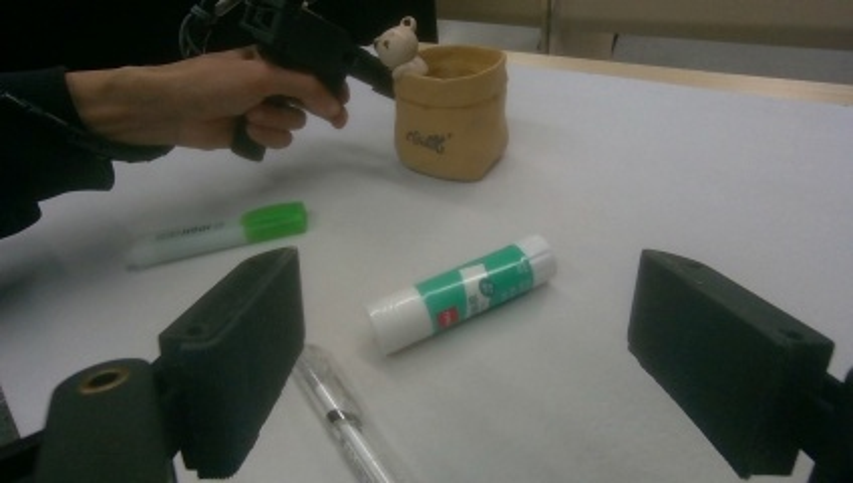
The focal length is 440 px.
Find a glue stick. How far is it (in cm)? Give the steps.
Pixel: (425, 308)
Opposite edges: (375, 330), (552, 254)
Apparent size = √((552 − 375)² + (330 − 254)²) = 193 px
True size ≈ 9.5 cm
Distance = focal length × true size ÷ apparent size = 440 × 9.5 ÷ 193 = 21.7 cm
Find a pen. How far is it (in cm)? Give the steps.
Pixel: (330, 397)
Opposite edges: (328, 426), (358, 408)
Apparent size = √((358 − 328)² + (426 − 408)²) = 35 px
True size ≈ 1.4 cm
Distance = focal length × true size ÷ apparent size = 440 × 1.4 ÷ 35 = 17.6 cm
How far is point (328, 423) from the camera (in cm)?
18.7
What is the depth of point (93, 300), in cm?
27.1
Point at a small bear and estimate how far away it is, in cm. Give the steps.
Pixel: (395, 45)
Opposite edges: (378, 54), (417, 44)
Apparent size = √((417 − 378)² + (54 − 44)²) = 40 px
True size ≈ 2.6 cm
Distance = focal length × true size ÷ apparent size = 440 × 2.6 ÷ 40 = 28.6 cm
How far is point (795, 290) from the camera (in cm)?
20.7
